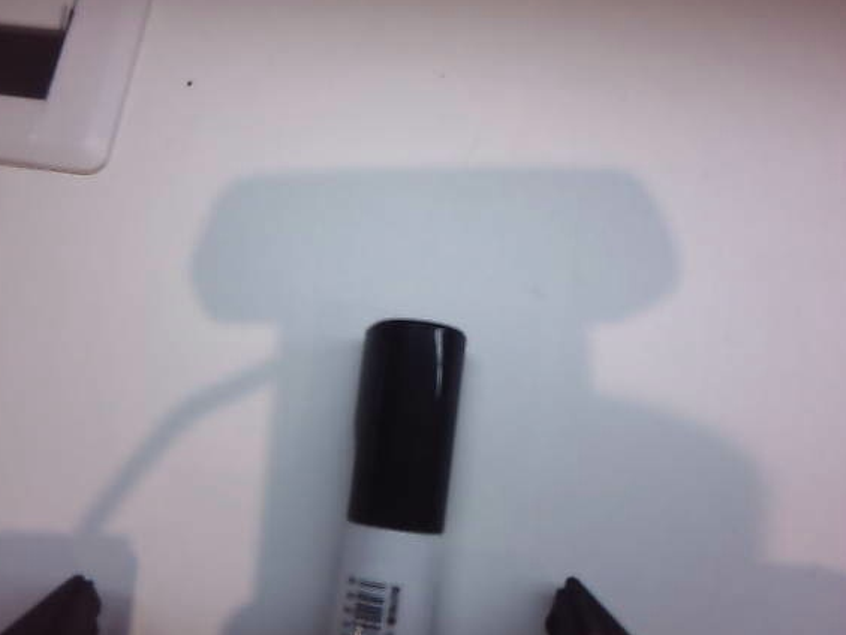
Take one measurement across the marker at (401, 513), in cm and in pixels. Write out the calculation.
True size ≈ 1.4 cm
Endpoints: (350, 508), (444, 518)
Size in pixels = √((444 - 350)² + (518 - 508)²) = 95 px
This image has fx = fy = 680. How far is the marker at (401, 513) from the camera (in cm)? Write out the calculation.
Depth = focal length × true size / size in pixels = 680 × 1.4 / 95 = 10.0 cm
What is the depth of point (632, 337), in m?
0.114
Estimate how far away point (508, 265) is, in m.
0.119
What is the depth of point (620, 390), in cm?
11.3
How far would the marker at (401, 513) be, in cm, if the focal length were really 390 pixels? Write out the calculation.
Depth = focal length × true size / size in pixels = 390 × 1.4 / 95 = 5.7 cm
